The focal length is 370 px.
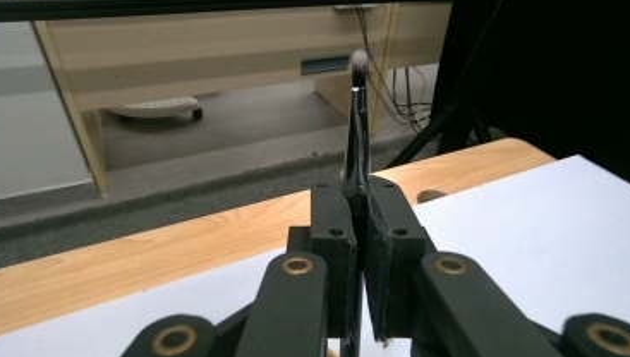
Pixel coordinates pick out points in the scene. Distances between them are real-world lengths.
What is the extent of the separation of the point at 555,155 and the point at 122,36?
1509 millimetres

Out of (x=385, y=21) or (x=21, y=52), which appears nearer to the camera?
(x=21, y=52)

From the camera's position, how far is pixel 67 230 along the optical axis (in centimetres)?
122.7

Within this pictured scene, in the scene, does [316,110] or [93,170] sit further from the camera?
[316,110]

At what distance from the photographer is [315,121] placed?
192.3 cm

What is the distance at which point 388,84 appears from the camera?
69.33 inches

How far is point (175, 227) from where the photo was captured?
41.0 centimetres

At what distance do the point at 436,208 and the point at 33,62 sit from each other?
1175 millimetres

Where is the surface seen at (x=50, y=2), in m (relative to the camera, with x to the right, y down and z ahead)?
(-0.531, -0.354, 0.749)

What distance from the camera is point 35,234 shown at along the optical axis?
120.8 centimetres

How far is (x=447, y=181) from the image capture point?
51.0 cm

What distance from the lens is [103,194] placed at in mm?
1376

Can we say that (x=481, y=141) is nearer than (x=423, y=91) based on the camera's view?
Yes

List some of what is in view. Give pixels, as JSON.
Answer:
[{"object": "thin brush", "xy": [357, 115]}]

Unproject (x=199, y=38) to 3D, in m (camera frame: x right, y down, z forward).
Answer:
(-0.379, -0.461, 1.232)

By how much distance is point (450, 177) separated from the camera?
51.5cm

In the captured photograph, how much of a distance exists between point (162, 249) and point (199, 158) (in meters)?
1.266

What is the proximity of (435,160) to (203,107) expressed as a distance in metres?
1.650
